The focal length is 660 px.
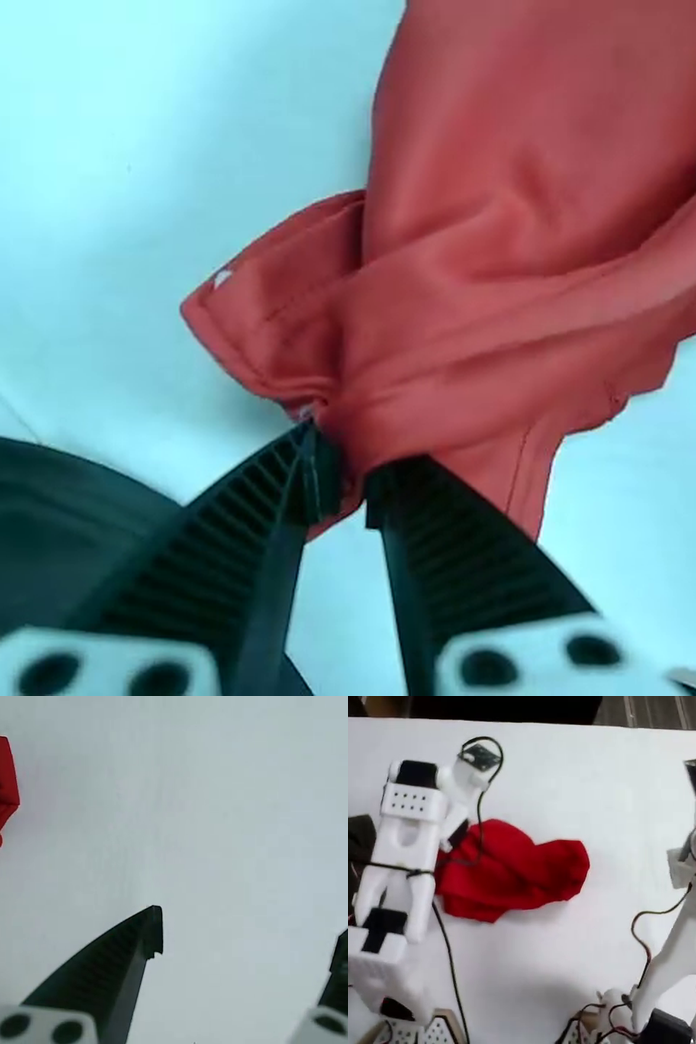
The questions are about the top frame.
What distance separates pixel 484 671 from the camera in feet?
0.249

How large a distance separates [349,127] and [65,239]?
0.090m

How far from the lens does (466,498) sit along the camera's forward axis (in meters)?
0.108

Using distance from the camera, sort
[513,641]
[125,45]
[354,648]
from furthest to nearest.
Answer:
[354,648], [125,45], [513,641]

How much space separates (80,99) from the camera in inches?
7.23

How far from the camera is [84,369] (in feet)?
0.710

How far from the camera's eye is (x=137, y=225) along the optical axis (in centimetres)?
19.6

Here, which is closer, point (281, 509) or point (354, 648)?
point (281, 509)

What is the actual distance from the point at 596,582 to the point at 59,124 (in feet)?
0.767

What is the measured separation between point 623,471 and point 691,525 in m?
0.035

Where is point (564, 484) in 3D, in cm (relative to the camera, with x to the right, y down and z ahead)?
(7.4, 4.7, 22.5)

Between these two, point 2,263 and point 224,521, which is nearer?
point 224,521

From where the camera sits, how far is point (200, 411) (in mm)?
221

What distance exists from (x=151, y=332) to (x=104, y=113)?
65 millimetres

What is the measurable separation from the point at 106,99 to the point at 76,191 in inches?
1.11

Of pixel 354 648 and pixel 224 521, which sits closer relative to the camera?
pixel 224 521

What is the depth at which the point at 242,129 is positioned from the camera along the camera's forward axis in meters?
0.184

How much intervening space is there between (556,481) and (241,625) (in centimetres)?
16.5

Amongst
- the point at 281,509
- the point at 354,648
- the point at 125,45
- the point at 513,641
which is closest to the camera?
the point at 513,641

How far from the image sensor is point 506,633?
0.078 m

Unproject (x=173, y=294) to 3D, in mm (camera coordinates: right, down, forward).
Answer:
(-54, -16, 204)

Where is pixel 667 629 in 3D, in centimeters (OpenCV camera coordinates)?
(12.2, 10.7, 25.0)

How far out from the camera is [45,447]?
0.217m
